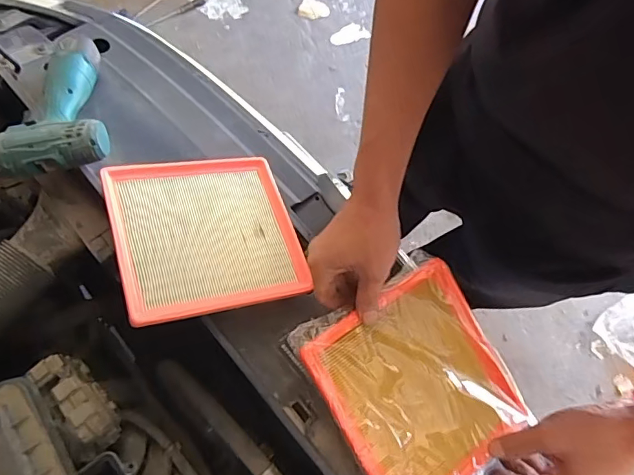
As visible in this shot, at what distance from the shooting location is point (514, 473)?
0.494m

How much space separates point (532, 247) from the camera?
0.595m

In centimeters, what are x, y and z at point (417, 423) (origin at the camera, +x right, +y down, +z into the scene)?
(10.3, 19.2, 49.5)

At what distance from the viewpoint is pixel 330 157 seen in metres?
1.486

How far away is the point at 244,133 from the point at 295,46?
1091 mm

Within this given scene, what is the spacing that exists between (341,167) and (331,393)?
1066mm

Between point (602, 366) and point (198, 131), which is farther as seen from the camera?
point (602, 366)

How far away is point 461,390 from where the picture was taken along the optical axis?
51.2 cm

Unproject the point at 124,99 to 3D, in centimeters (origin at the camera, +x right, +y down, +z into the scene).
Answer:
(-26.7, -19.1, 63.0)

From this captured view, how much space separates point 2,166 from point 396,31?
43.4cm

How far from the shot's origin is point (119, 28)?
2.276 ft

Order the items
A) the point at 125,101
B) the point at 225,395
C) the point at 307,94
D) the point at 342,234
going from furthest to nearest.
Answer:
the point at 307,94, the point at 225,395, the point at 125,101, the point at 342,234

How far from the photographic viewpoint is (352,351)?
0.480m

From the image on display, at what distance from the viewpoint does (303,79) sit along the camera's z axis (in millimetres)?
1585

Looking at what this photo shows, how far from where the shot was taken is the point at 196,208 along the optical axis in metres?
0.551

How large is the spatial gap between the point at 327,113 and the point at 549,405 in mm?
1058

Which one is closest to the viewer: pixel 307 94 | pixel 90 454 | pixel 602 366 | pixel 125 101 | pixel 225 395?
pixel 90 454

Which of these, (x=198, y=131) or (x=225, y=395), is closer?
(x=198, y=131)

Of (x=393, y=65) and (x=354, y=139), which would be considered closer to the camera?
(x=393, y=65)

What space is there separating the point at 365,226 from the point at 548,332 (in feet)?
3.789

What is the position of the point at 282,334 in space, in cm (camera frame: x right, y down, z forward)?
(-4.1, 11.2, 54.0)

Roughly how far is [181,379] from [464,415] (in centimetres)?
34.7

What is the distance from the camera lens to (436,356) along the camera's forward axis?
0.515 meters
